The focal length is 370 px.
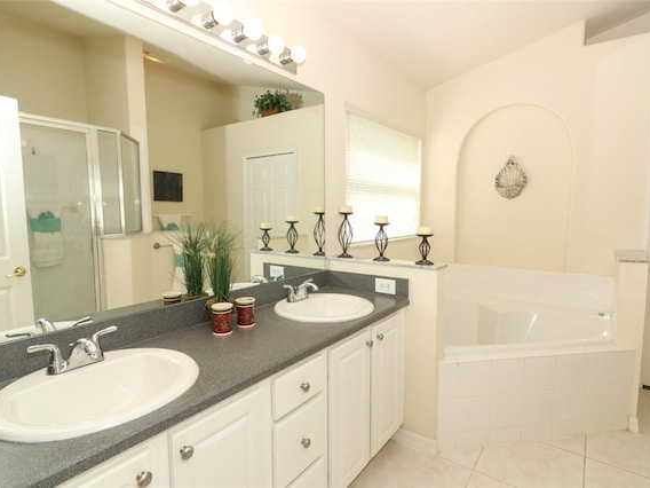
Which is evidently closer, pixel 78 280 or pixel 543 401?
pixel 78 280

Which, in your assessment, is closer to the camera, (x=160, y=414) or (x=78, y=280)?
(x=160, y=414)

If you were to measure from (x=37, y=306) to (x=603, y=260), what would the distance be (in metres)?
3.45

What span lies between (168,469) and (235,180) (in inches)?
47.6

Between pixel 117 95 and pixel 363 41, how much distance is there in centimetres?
178

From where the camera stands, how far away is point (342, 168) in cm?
244

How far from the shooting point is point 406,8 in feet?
7.42

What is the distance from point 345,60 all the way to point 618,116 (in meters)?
2.05

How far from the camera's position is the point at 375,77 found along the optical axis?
2.70 meters

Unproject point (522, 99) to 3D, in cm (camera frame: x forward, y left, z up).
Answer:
(304, -163, 120)

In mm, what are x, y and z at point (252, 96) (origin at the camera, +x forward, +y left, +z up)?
(1846, 366, 741)

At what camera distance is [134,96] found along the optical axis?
1334mm

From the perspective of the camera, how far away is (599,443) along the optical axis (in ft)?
6.68

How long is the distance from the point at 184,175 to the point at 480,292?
262 cm

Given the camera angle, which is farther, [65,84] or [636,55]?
[636,55]

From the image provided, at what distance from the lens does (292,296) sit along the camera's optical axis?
6.13ft

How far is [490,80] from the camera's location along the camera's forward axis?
3.17m

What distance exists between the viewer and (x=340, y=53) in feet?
7.63

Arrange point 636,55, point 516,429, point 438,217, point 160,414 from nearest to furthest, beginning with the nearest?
point 160,414 < point 516,429 < point 636,55 < point 438,217

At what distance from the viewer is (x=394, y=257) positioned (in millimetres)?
3180

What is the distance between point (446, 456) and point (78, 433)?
1.80 m

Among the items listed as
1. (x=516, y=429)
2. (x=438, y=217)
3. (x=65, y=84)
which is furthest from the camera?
(x=438, y=217)

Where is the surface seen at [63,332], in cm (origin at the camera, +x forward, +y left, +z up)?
(112, 80, -27)
